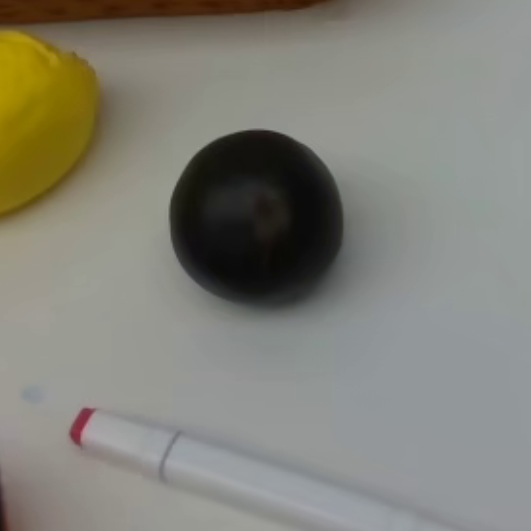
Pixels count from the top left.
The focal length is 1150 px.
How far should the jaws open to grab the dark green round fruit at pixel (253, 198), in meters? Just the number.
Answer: 0.062
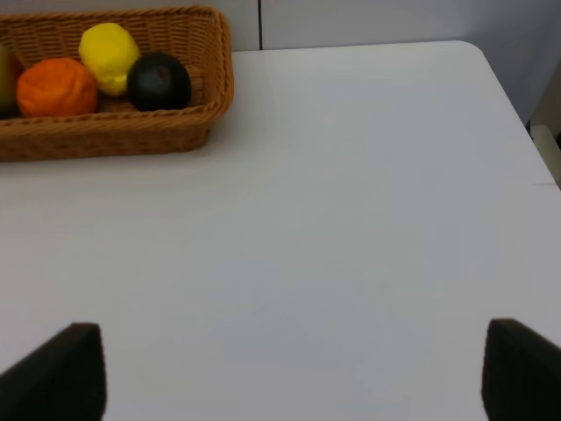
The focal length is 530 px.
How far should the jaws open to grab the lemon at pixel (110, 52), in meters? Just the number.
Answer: 0.053
